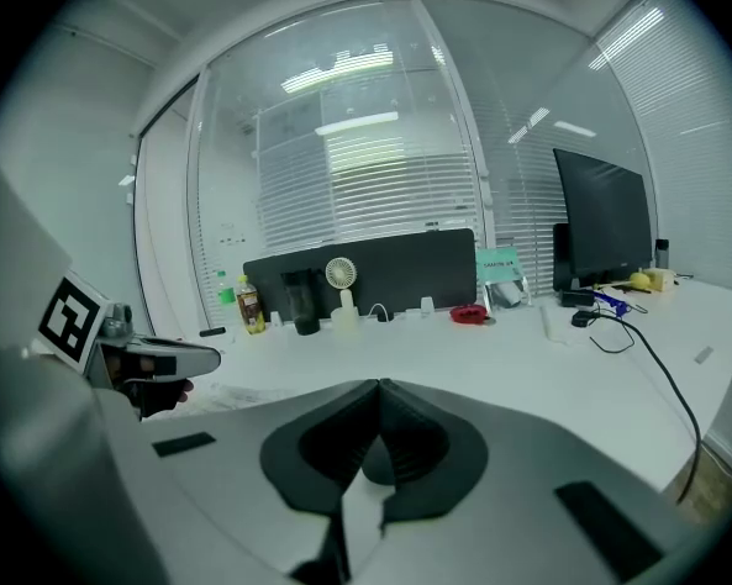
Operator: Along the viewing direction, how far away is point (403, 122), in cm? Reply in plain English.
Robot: The z-distance from the camera to point (403, 122) is 50.5 cm.
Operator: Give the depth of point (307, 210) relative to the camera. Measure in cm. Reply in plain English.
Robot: From where the picture was taken, point (307, 210) is about 62.4 cm away.
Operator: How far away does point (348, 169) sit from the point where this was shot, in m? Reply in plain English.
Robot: Point (348, 169) is at a depth of 0.574 m.
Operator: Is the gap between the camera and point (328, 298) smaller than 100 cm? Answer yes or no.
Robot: yes
